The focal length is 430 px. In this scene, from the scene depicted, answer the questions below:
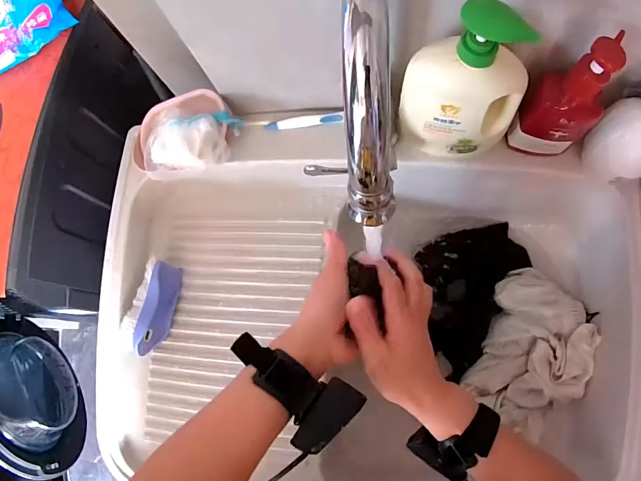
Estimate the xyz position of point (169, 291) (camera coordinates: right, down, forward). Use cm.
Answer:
(-21.7, 6.9, 57.8)

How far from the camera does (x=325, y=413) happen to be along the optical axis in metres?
0.333

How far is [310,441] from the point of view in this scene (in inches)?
12.91

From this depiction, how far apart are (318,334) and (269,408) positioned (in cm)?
7.7

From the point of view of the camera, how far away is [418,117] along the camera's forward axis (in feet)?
1.444

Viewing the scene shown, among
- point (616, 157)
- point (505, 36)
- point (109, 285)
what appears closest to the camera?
point (505, 36)

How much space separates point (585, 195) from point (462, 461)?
0.425 m

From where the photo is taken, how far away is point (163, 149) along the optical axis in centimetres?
54.1

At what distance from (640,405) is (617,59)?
44.6 centimetres

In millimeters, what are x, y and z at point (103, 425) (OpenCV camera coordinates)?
(-329, 266, 528)

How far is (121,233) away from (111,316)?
12.3 centimetres

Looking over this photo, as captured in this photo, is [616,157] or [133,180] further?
[133,180]

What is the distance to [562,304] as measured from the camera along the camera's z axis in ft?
1.918

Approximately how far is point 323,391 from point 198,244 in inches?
14.58

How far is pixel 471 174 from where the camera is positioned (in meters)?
0.602

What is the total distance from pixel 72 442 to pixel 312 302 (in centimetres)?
100.5

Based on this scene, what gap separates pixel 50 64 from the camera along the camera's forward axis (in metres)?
0.602

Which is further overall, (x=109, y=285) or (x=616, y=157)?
(x=109, y=285)

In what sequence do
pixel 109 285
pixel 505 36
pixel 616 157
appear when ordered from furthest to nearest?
pixel 109 285
pixel 616 157
pixel 505 36

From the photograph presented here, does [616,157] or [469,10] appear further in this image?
[616,157]

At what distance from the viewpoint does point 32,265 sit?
1.830ft

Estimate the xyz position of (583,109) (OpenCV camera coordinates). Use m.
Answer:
(0.274, -0.145, 0.373)

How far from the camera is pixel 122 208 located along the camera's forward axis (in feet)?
1.950
